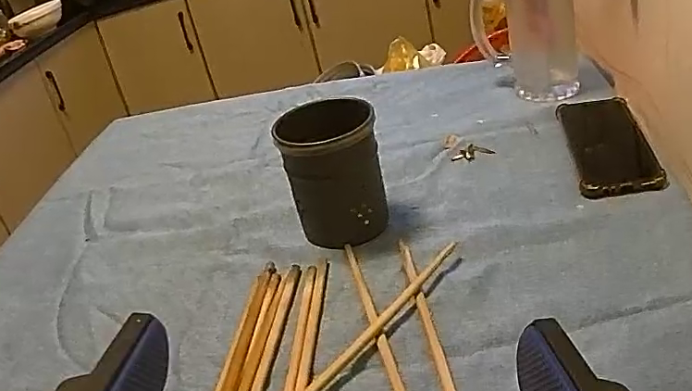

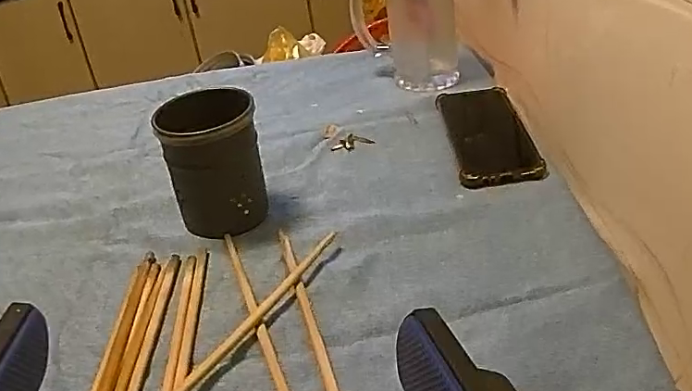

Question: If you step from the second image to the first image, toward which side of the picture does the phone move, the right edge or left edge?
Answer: right edge

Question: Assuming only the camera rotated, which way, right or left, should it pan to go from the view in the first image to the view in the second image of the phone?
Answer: right

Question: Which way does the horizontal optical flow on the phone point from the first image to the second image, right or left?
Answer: left

